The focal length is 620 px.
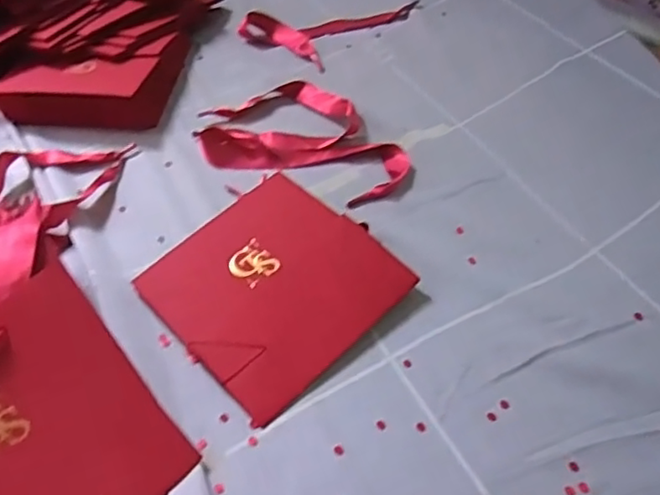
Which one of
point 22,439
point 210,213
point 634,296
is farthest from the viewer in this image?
point 210,213

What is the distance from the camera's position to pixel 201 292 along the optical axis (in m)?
0.412

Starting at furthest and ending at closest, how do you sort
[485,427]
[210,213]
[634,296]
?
[210,213], [634,296], [485,427]

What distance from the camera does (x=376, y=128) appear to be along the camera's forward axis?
53.2 cm

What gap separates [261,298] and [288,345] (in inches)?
1.53

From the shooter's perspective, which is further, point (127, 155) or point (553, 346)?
point (127, 155)

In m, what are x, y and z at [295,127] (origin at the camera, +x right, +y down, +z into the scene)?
(-0.031, -0.105, 0.536)

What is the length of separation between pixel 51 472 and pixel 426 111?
39.9 centimetres

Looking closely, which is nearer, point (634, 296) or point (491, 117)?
point (634, 296)

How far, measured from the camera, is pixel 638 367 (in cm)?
38.7

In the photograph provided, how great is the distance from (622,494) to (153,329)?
0.929 feet

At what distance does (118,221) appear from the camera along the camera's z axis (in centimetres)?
46.6

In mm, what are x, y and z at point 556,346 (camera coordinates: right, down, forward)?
(135, 59, 390)

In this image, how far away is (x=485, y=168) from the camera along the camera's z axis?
501 millimetres

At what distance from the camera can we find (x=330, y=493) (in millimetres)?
337

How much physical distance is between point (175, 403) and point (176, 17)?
408mm

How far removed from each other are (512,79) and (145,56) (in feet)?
1.118

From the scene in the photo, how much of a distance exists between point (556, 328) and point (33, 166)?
1.370ft

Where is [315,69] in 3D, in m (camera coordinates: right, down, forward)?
(-0.014, -0.172, 0.586)

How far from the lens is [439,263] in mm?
438

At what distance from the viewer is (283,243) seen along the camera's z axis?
42.9 cm

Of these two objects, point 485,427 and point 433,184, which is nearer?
point 485,427

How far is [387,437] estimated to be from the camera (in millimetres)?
358
